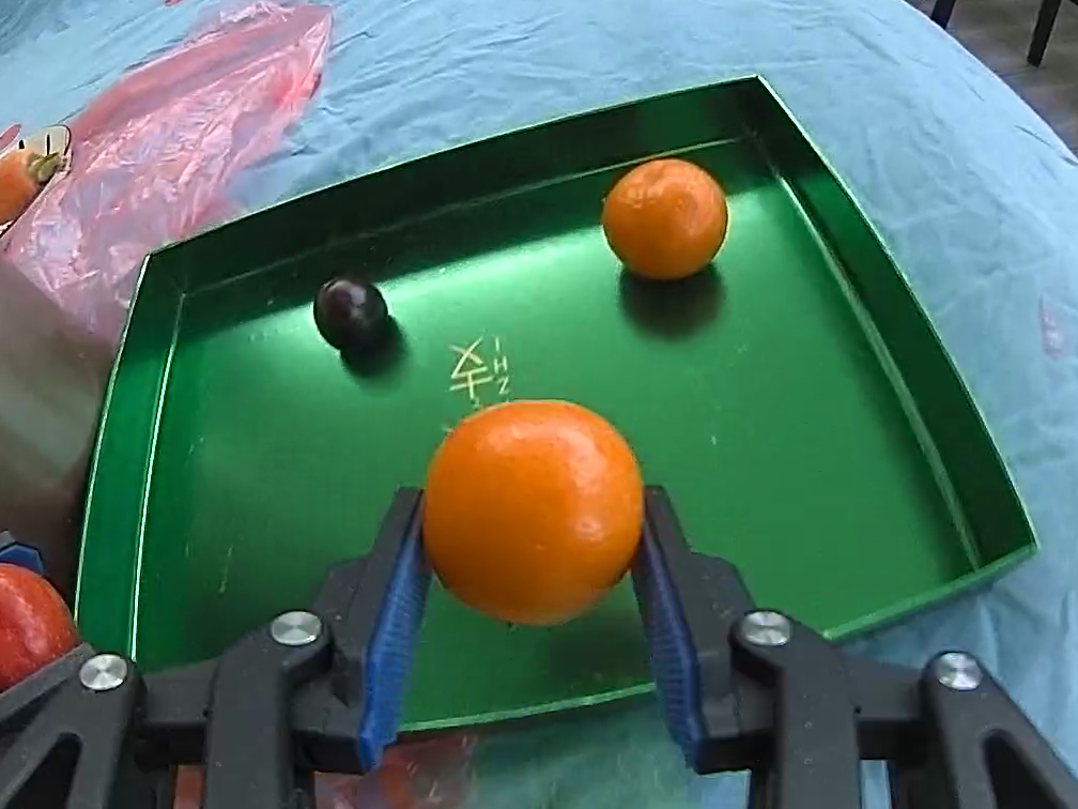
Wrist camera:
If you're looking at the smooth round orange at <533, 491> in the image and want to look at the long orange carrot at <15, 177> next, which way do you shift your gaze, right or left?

Left

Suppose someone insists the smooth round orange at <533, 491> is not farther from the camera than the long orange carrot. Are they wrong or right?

Right

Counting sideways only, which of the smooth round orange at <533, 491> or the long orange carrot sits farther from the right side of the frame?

The long orange carrot

